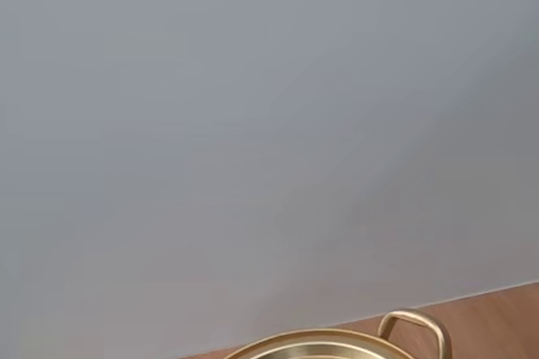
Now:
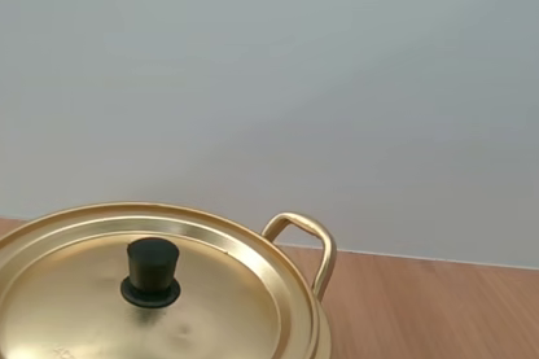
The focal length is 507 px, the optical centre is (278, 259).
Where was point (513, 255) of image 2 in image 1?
out of view
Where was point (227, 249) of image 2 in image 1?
[352, 357]
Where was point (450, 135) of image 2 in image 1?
[523, 165]
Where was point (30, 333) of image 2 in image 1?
out of view
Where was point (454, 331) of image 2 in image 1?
out of view
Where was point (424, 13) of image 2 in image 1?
[458, 76]
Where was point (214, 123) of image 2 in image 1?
[303, 233]
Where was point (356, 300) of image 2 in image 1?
[485, 349]
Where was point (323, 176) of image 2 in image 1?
[414, 242]
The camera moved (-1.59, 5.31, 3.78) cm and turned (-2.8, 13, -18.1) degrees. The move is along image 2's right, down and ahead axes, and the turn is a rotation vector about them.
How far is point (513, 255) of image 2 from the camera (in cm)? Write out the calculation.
In image 1: out of view, so can't triangulate
Depth ≈ 47.4 cm
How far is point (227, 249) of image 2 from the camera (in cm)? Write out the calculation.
In image 1: (352, 357)
Lens distortion: small
Without the rotation = (352, 357) rotated by (2.8, -13, 18.1) degrees = (208, 332)
Disparity in y = 332 − 249 = 83 px
Pixels from centre = 332 − 259 = 73 px
Depth = (focal length × move down − pixels from centre × move ahead) ÷ disparity = (507 × 5.31 − 73 × 3.78) ÷ 83 = (2692.17 − 275.94) ÷ 83 = 2416.23 ÷ 83 = 29.1 cm
